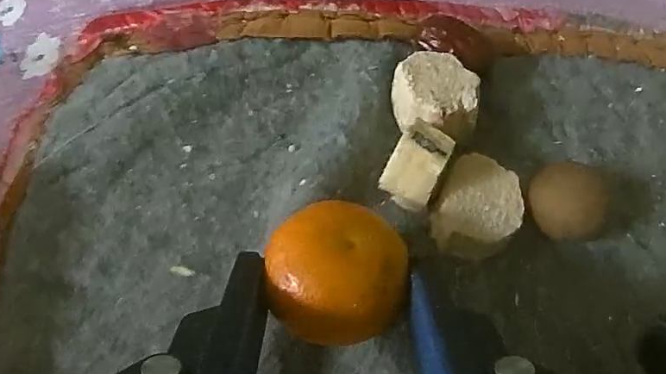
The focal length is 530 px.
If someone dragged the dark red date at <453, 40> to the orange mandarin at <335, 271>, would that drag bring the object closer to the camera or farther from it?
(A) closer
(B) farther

(A)

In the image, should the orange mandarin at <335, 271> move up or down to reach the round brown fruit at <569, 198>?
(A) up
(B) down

(A)

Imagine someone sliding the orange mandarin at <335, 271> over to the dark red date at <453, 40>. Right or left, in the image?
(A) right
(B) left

(A)

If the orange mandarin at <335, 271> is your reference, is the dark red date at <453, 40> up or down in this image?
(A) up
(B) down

(A)

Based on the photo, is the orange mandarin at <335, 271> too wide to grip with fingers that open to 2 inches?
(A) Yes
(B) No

(B)

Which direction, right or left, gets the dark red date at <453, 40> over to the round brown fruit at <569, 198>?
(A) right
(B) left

(A)

